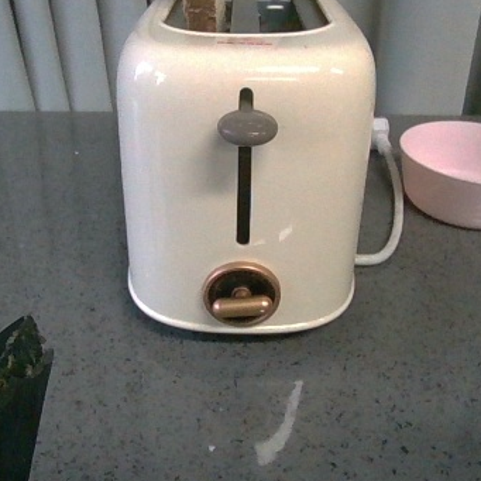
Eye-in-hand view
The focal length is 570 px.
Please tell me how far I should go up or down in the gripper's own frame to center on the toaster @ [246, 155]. Shift 3.7 cm down.
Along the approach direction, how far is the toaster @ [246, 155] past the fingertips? About 15.1 cm, forward only.
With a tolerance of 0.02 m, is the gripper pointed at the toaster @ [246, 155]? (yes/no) No
